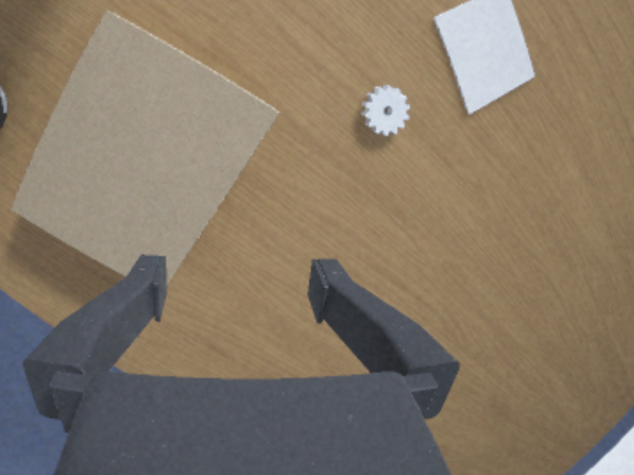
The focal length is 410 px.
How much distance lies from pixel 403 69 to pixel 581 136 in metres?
0.252

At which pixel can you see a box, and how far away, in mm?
[138, 149], 263 mm

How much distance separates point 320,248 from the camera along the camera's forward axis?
371 mm

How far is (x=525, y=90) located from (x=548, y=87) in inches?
1.39

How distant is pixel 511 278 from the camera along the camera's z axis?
45.3cm

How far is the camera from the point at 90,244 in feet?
0.930

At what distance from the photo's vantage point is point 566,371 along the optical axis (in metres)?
0.591

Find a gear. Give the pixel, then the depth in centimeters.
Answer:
[378,106], 31.9 centimeters

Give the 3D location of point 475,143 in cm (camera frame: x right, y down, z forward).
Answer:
(15.5, -8.3, 36.7)

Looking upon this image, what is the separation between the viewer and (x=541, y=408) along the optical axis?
0.620m

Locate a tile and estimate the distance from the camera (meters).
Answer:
[484, 48], 0.328 meters

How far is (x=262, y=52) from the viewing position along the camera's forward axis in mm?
288

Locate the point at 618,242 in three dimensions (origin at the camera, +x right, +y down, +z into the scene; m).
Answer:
(0.449, 0.026, 0.498)

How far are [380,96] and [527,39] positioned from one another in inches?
7.05

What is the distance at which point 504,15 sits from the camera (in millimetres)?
319

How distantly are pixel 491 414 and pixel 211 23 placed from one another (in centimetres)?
64.3

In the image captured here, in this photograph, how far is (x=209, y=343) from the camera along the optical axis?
38.9 cm
